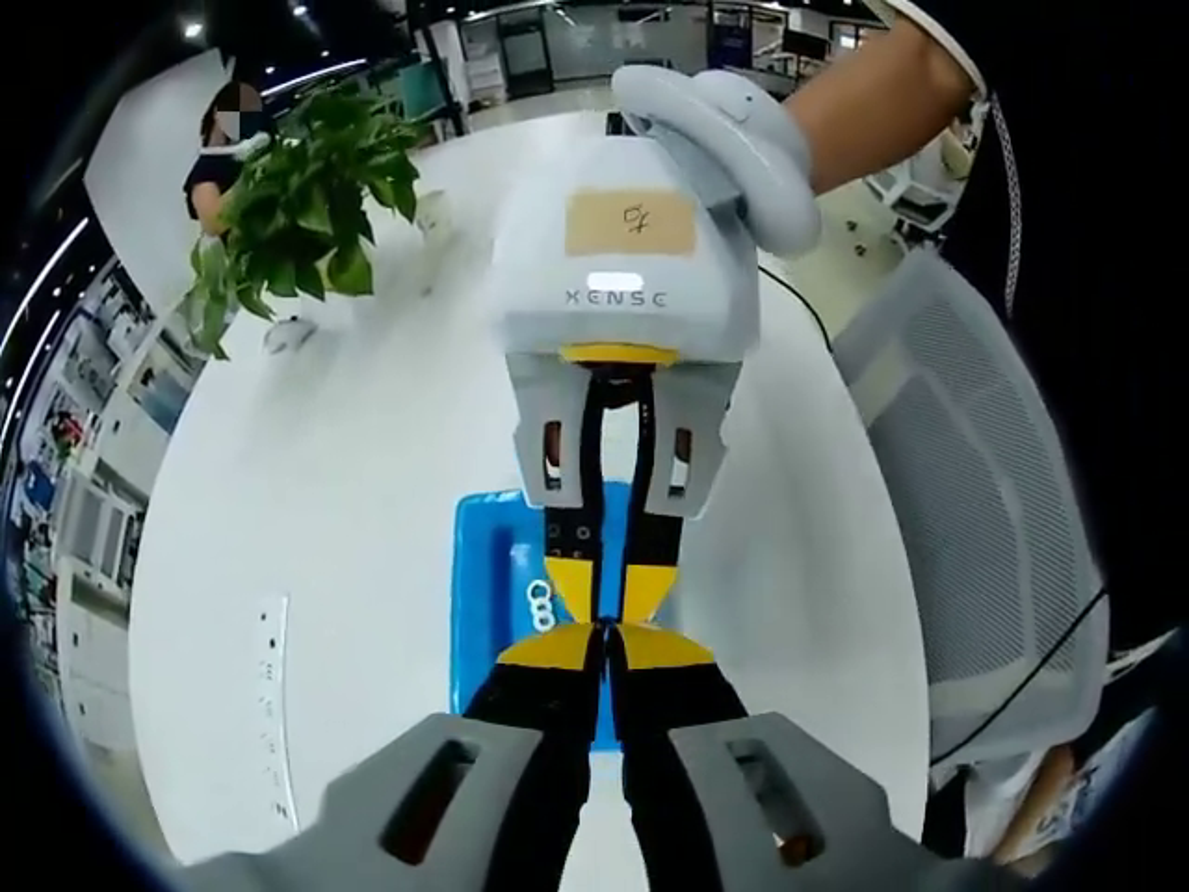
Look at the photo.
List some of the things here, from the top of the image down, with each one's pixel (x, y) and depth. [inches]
- white computer mouse: [290, 333]; 18.6 in
- blue plastic tray: [498, 562]; 11.1 in

